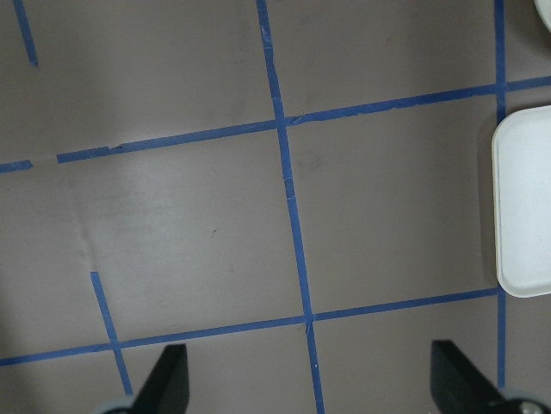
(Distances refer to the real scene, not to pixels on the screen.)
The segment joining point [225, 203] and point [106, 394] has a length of 0.307 m.
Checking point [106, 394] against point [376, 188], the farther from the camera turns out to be point [106, 394].
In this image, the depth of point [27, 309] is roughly 0.490 m.
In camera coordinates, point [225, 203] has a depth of 0.456 m.
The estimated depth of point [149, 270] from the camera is 0.477 m.
